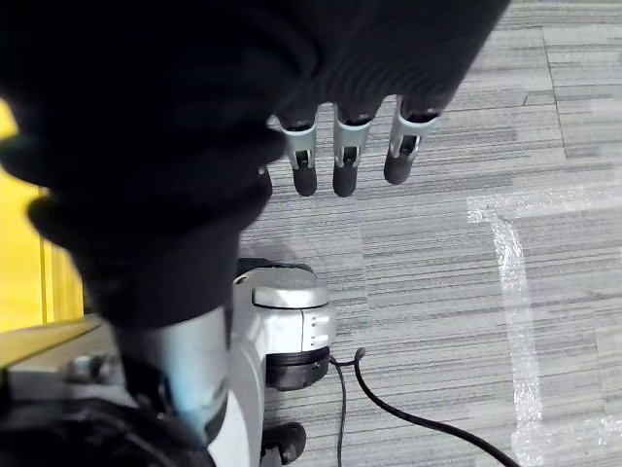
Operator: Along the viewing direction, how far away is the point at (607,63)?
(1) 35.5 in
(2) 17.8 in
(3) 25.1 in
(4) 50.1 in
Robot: 3
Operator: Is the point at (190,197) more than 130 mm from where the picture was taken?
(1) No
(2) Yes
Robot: 1
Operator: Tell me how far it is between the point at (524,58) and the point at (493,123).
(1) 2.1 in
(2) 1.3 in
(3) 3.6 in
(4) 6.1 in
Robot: 4
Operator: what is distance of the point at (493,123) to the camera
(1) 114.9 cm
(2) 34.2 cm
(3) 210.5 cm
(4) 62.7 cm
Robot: 4
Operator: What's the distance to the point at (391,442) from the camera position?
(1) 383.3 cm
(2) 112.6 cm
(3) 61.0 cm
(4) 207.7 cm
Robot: 3
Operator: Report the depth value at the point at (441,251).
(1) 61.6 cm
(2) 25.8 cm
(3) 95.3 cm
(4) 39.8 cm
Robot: 1
